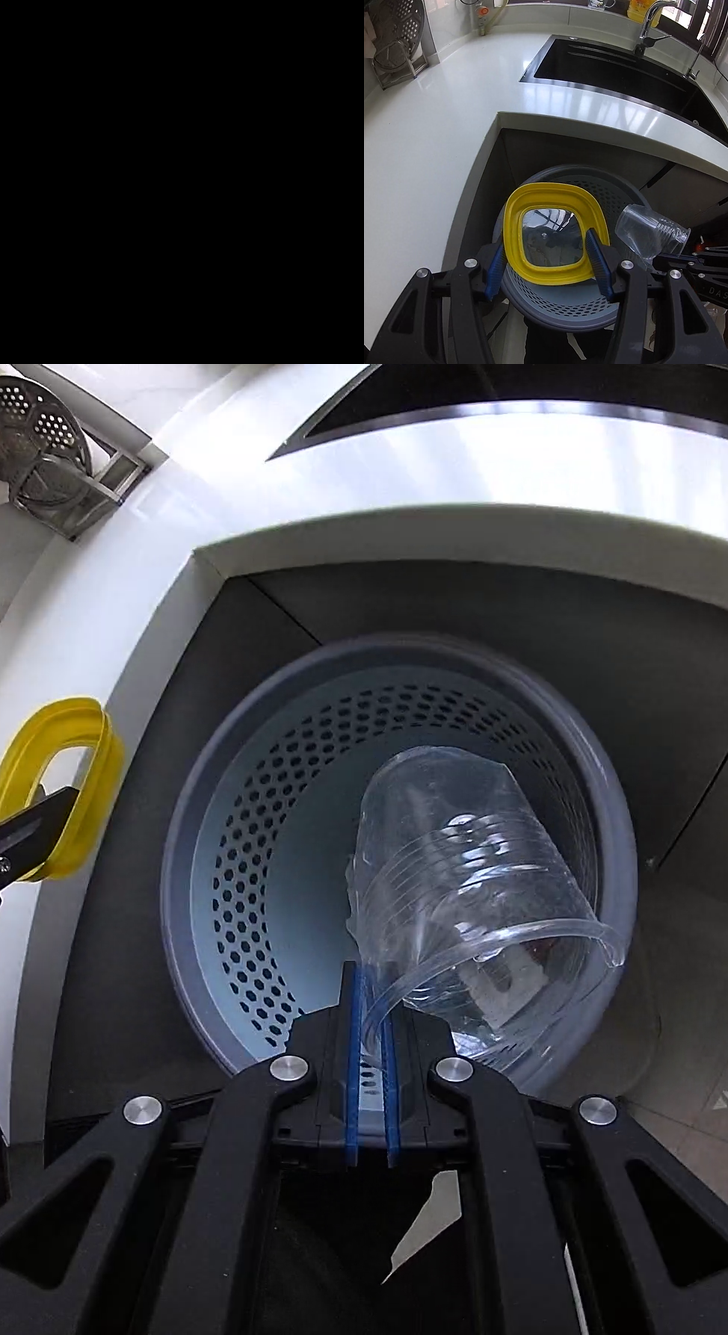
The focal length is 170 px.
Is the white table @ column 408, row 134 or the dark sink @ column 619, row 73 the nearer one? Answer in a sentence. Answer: Depth-wise, of the white table @ column 408, row 134 and the dark sink @ column 619, row 73, the nearer is the white table.
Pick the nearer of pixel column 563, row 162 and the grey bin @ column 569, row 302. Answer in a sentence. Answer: In the comparison between pixel column 563, row 162 and the grey bin @ column 569, row 302, the closer to the camera is the grey bin @ column 569, row 302.
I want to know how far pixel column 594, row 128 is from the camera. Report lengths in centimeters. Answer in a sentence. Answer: The photo places pixel column 594, row 128 at a depth of 24.0 cm.
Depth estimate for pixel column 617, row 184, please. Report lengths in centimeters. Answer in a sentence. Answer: Relative to the camera, pixel column 617, row 184 sits at a depth of 27.6 cm.
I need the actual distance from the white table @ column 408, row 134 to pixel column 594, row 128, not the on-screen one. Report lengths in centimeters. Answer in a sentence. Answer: In the real scene, the white table @ column 408, row 134 and pixel column 594, row 128 are separated by 31.5 cm, point to point.
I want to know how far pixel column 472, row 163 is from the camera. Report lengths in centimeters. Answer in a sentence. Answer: In this image, the depth of pixel column 472, row 163 is roughly 19.7 cm.
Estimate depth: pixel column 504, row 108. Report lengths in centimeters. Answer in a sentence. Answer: In this image, the depth of pixel column 504, row 108 is roughly 24.4 cm.
